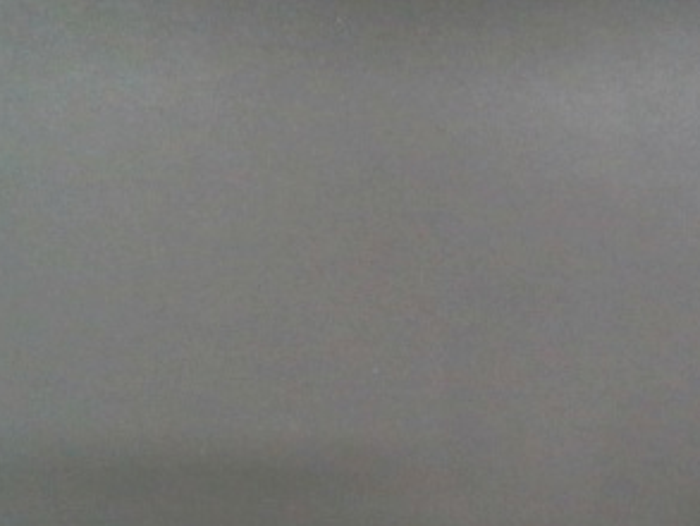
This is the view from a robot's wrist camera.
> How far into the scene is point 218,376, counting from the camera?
Approximately 596 mm
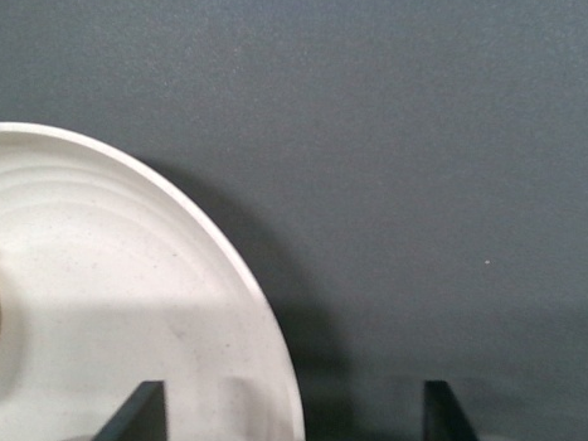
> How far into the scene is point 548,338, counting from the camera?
Approximately 151 mm
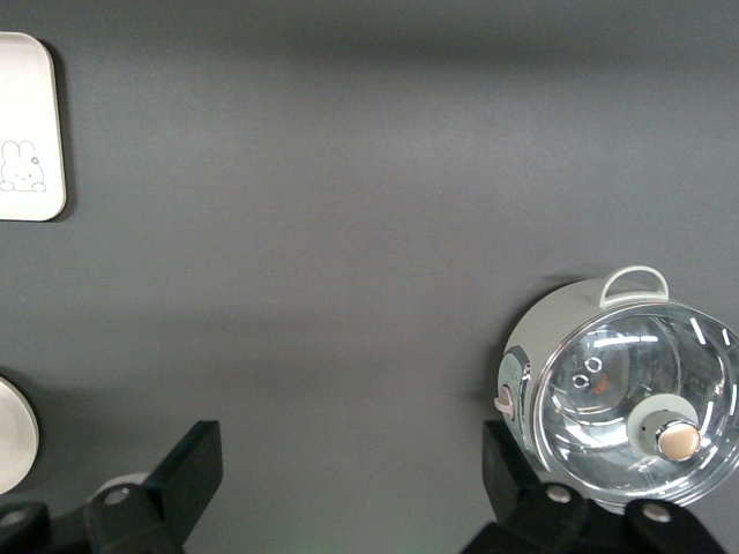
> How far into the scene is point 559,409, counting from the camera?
Approximately 514 mm
